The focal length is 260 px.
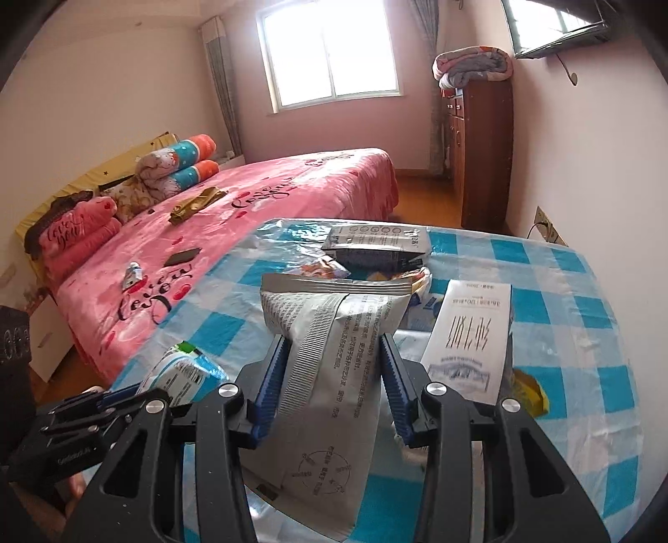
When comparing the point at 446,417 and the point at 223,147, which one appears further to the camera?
the point at 223,147

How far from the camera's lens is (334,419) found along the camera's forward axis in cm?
9.4

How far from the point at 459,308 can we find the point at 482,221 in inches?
62.39

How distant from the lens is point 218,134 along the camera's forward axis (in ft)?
8.49

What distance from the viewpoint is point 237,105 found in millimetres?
2424

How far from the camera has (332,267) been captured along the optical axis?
29.1cm

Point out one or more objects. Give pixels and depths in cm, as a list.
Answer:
- white printed box [467, 329]: 15.0 cm
- crumpled silver pouch [329, 417]: 9.4 cm

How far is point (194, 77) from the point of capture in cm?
200.4

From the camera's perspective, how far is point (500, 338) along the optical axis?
5.20 inches

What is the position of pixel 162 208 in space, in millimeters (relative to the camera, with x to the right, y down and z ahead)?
(-1132, -443, 1353)

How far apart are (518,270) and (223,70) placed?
333.3 cm

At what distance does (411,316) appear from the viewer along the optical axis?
0.23 m

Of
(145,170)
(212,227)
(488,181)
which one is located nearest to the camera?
(212,227)

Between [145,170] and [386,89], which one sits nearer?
[145,170]

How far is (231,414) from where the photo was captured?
6.7cm

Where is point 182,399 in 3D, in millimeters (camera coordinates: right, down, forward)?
(-106, 84, 138)

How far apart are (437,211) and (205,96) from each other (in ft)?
9.62

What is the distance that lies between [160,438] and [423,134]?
2.68 m
